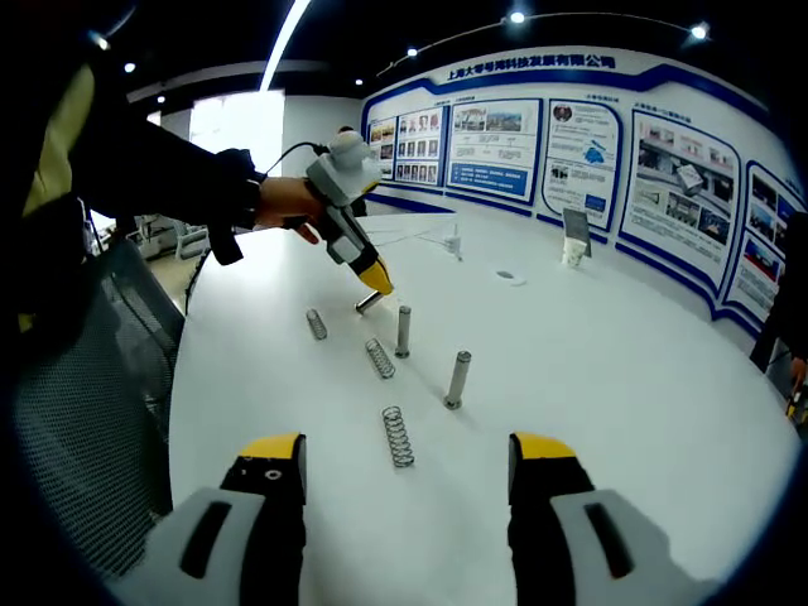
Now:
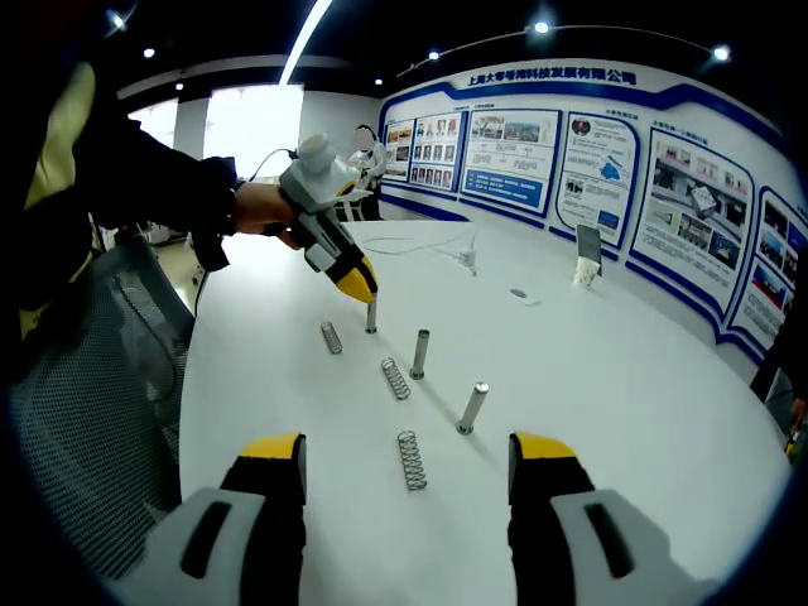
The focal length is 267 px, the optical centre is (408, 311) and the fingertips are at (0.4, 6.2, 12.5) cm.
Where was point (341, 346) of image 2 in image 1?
[326, 332]
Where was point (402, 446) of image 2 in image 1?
[387, 422]
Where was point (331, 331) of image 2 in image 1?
[316, 318]
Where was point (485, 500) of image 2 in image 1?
[474, 471]
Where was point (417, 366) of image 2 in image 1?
[401, 346]
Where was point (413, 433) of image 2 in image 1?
[398, 409]
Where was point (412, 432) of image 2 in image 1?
[397, 408]
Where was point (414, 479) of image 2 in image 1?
[401, 455]
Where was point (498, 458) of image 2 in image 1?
[485, 430]
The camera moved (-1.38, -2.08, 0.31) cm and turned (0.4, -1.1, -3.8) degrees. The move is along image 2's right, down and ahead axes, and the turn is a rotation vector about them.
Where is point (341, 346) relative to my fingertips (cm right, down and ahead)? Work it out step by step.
Match in image 1: (326, 332)
Lens distortion: small
Without the rotation = (326, 332) rotated by (-0.4, 1.1, 3.8) degrees = (330, 328)
Disparity in y = 328 - 346 = -18 px
Pixels from centre = 328 - 311 = 17 px
Depth = (focal length · move down - pixels from centre · move ahead) / disparity = (267 · (-2.08) - 17 · 0.31) / (-18) = (-555.36 - 5.27) / (-18) = -560.63 / (-18) = 31.1 cm
Right of the camera ≈ -8.1 cm
Down from the camera ≈ 4.2 cm
Offset = (right, down, depth) - fingertips = (-8.1, 4.2, 31.1) - (0.4, 6.2, 12.5) = (-8.5, -2.0, 18.6) cm
Between the fingers? no
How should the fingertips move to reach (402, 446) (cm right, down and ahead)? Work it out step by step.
Match in image 1: (387, 422)
Lens distortion: too large to triangulate
Depth ≈ 20.1 cm
Right of the camera ≈ -0.5 cm
Down from the camera ≈ 11.1 cm
Offset = (right, down, depth) - fingertips = (-0.5, 11.1, 20.1) - (0.4, 6.2, 12.5) = (-0.9, 4.9, 7.6) cm
Between the fingers? no
